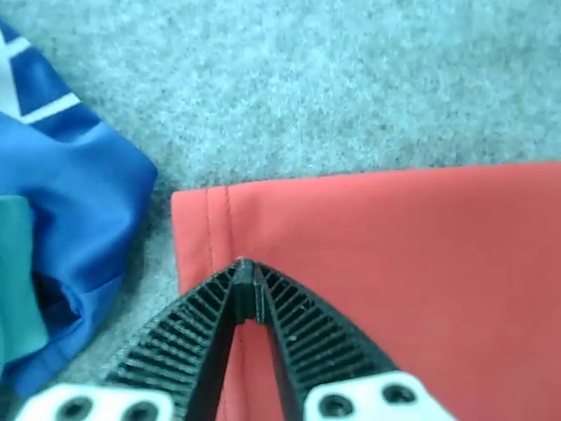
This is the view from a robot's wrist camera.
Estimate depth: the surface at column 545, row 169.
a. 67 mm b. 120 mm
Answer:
b.
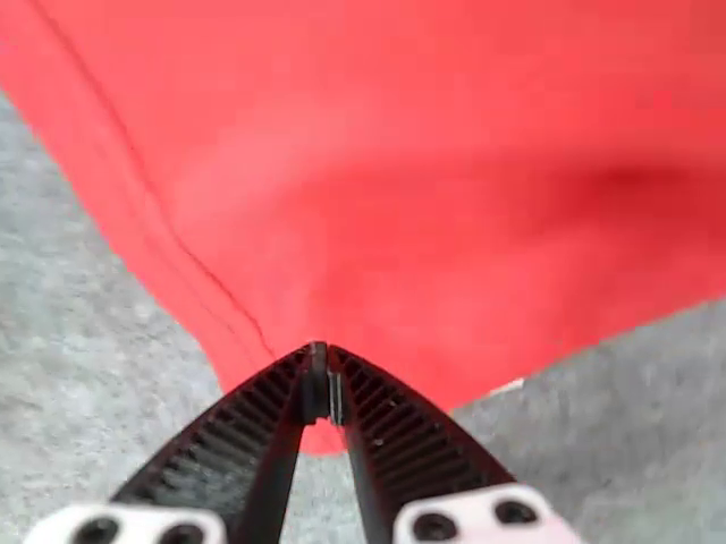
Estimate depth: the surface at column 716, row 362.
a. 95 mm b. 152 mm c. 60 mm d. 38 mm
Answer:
b.
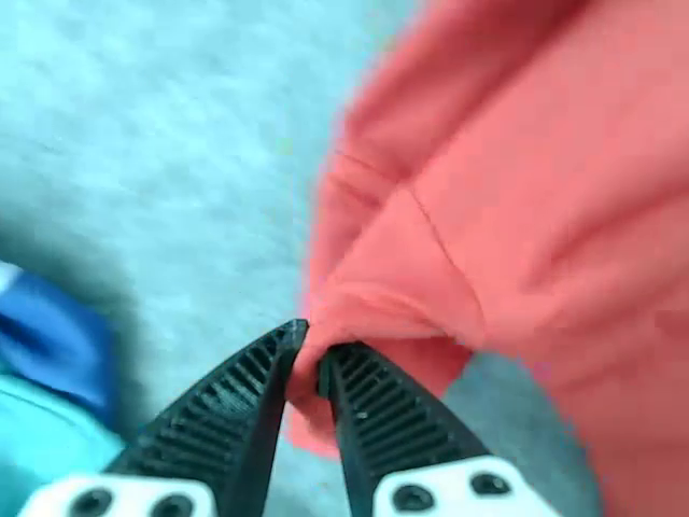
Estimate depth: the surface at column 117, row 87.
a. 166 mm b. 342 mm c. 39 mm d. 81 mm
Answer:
a.
